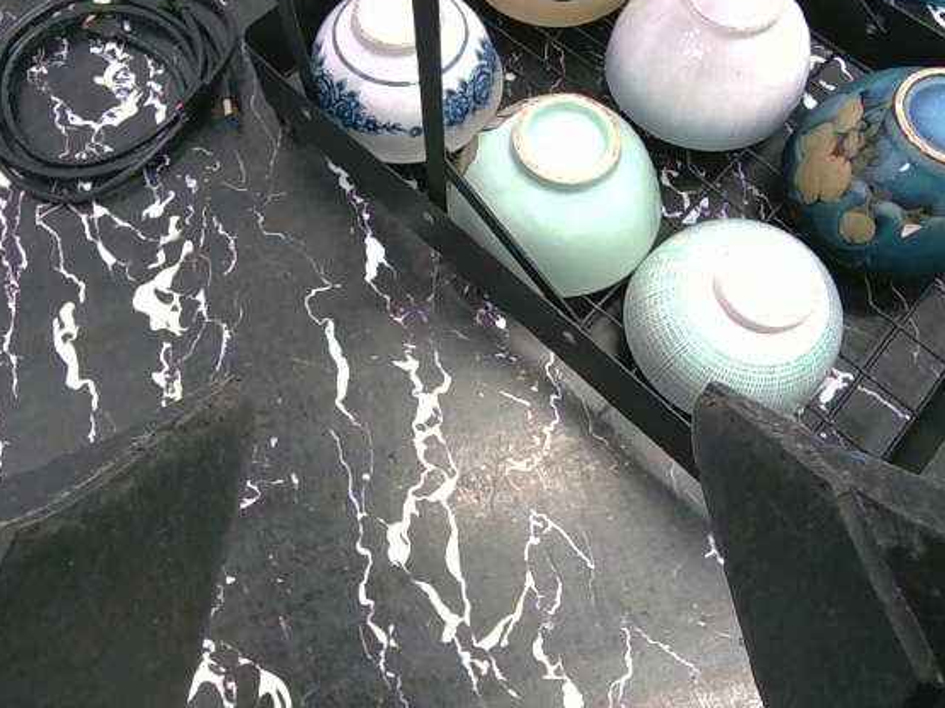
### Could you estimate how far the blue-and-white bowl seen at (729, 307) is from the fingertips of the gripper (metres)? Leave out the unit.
0.220

